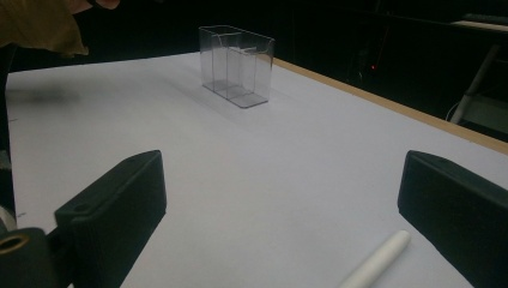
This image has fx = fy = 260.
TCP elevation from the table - 11.3 cm
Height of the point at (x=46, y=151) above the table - 0.0 cm
